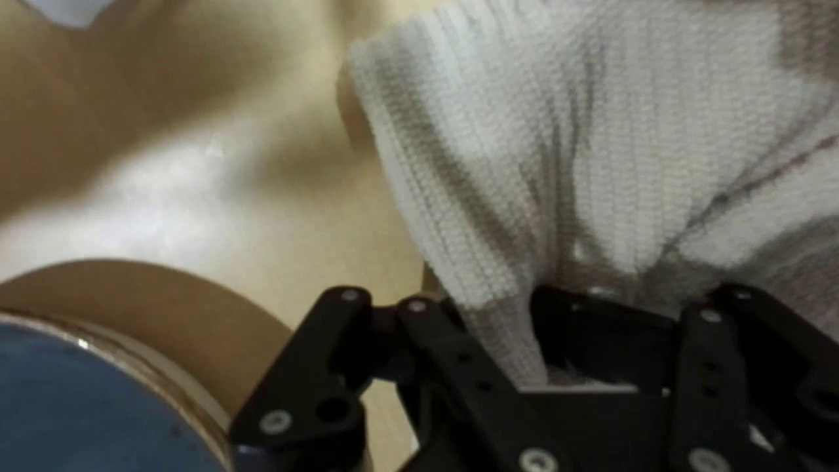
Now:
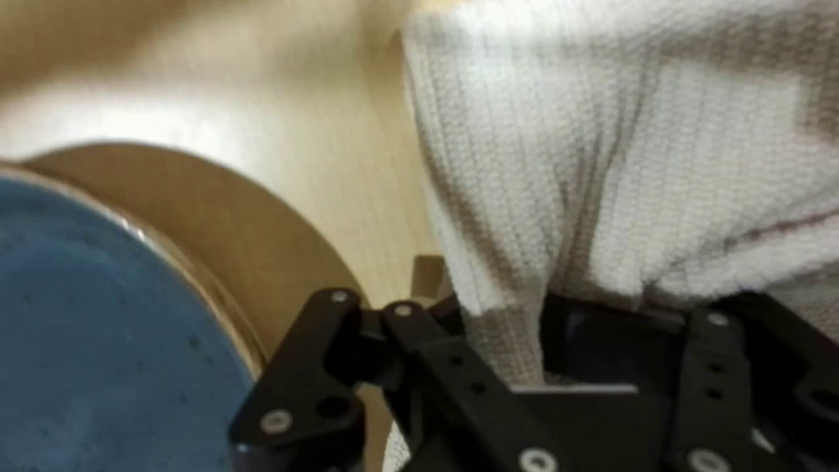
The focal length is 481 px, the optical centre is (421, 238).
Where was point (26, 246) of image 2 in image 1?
[12, 363]
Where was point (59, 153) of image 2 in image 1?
[35, 275]
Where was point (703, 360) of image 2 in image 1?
on the gripper
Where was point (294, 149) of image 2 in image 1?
[247, 251]
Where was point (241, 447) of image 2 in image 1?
on the gripper
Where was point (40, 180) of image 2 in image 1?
[15, 319]
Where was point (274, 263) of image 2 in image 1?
[242, 354]
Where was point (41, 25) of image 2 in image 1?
[5, 165]
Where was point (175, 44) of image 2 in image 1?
[128, 170]
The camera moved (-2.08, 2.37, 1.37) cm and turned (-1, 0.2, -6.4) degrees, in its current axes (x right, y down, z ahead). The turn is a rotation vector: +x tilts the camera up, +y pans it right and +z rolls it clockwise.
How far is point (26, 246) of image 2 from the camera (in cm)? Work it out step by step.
Match in image 1: (12, 363)
Lens distortion: small
Corrected for the turn = (12, 363) rotated by (1, -0.2, 6.4) degrees = (0, 308)
Shift in y = 308 − 246 = 62 px
Pixels from centre = 308 − 238 = 70 px
Depth = (focal length × move down − pixels from centre × move ahead) ÷ shift = (481 × 2.37 − 70 × 1.37) ÷ 62 = (1139.97 − 95.9) ÷ 62 = 1044.07 ÷ 62 = 16.8 cm
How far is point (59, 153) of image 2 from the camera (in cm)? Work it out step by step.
Match in image 1: (35, 275)
Lens distortion: small
Corrected for the turn = (35, 275) rotated by (1, -0.2, 6.4) degrees = (31, 223)
Shift in y = 223 − 153 = 70 px
Pixels from centre = 223 − 238 = -15 px
Depth = (focal length × move down − pixels from centre × move ahead) ÷ shift = (481 × 2.37 − (-15) × 1.37) ÷ 70 = (1139.97 − (-20.55)) ÷ 70 = 1160.52 ÷ 70 = 16.6 cm
